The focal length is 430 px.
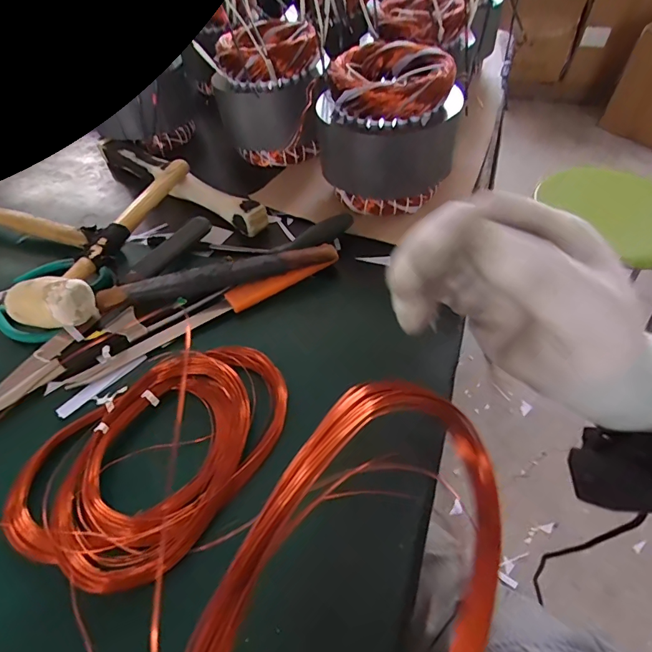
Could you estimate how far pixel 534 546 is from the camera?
96.5cm

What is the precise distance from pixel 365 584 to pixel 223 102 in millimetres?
571

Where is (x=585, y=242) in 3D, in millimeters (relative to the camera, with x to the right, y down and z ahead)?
(112, -36, 185)

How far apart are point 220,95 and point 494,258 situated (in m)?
0.524

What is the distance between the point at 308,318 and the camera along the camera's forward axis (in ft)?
1.341

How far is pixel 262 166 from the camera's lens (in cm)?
60.7

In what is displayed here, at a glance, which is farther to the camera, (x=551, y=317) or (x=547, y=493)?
(x=547, y=493)

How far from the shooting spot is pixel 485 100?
0.699 meters

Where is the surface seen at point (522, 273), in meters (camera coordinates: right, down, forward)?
(0.077, -0.021, 0.169)

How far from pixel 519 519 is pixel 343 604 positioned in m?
0.915

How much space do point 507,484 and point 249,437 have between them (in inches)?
36.64

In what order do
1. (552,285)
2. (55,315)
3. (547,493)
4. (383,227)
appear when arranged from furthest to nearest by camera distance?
(547,493)
(383,227)
(55,315)
(552,285)

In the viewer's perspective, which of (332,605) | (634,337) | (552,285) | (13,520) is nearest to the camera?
(552,285)

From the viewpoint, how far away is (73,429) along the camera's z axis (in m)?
0.335

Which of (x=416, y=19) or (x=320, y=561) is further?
(x=416, y=19)

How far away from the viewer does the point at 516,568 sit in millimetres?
938

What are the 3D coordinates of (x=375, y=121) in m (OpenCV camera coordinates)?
(0.050, -0.208, 0.434)

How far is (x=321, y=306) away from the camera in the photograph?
16.37 inches

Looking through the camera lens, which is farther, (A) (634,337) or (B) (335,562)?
(B) (335,562)

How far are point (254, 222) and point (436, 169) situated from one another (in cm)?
21.7

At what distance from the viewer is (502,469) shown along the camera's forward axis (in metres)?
1.085

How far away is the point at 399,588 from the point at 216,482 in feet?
0.445

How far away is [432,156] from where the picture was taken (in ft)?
1.562
